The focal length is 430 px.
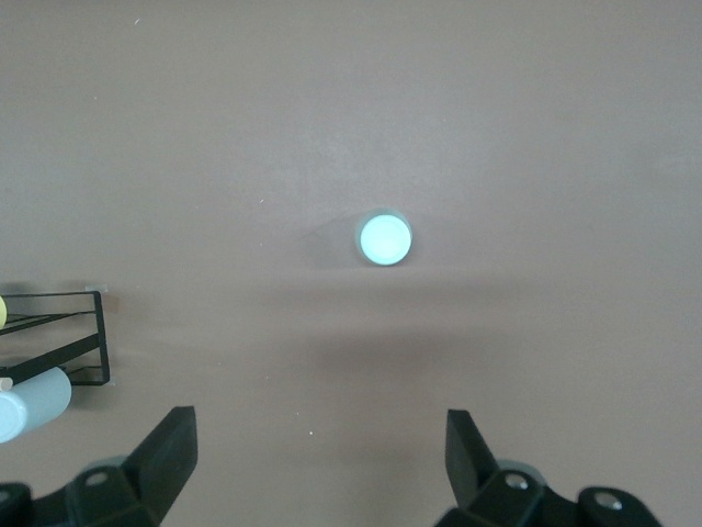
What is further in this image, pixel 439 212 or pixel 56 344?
pixel 56 344

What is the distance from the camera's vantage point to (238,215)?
0.56 m

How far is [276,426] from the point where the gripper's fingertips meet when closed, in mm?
468

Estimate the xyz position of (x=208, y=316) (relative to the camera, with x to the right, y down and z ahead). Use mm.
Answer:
(-197, 70, 577)

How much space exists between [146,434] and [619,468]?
66.3 centimetres

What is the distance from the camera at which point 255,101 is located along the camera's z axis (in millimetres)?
543

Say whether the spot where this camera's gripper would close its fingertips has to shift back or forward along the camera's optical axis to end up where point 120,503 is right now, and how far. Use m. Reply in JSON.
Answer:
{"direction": "back", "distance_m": 0.065}

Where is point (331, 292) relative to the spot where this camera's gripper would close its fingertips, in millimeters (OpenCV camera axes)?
(-19, -23, 404)

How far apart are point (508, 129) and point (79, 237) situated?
1.919 ft

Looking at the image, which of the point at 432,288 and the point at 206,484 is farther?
the point at 206,484

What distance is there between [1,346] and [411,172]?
2.019ft

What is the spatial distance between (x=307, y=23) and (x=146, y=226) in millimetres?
336

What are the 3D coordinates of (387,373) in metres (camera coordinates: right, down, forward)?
(0.046, 0.147, 0.577)

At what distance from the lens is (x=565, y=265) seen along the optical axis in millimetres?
552

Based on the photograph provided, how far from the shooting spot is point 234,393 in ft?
1.93

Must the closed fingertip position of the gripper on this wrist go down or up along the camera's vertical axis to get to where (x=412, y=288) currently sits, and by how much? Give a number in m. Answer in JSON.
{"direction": "up", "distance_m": 0.029}

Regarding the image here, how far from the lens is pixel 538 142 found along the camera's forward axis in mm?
536

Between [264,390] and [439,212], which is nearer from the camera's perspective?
[439,212]

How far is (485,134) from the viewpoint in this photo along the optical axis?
53.7 centimetres

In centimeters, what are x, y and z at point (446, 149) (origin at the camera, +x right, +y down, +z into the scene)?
(11.9, -14.7, 54.1)

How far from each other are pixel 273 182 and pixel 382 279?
0.19 meters

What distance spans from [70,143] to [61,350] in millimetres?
270

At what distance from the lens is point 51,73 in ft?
1.80

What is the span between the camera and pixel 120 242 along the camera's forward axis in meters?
0.57

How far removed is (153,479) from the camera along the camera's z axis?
4.60 inches
